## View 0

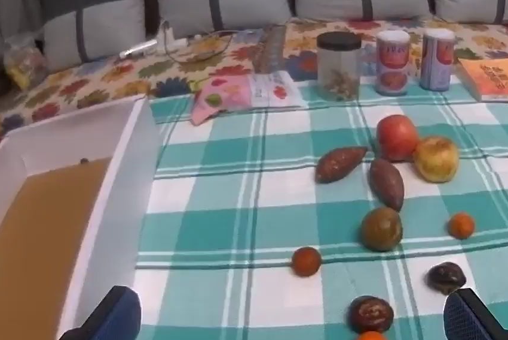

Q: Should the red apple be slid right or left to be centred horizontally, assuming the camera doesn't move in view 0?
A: left
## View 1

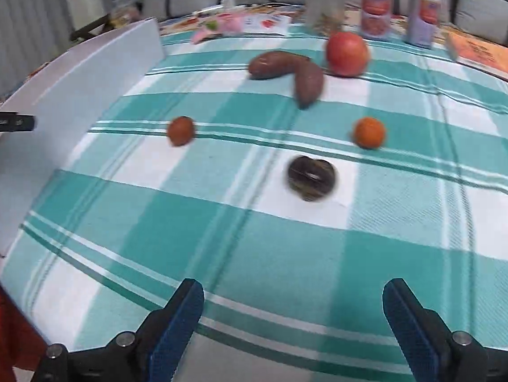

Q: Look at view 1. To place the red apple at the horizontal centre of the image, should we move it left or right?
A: left
